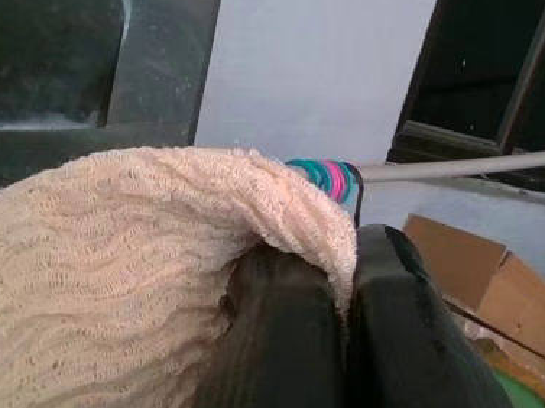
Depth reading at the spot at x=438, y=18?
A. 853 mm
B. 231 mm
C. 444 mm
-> A
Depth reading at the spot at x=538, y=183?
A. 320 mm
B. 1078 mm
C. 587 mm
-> B
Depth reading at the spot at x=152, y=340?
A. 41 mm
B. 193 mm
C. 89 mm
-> C
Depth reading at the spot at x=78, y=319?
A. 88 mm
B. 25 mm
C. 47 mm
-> A
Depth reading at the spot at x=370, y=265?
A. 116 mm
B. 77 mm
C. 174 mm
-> B
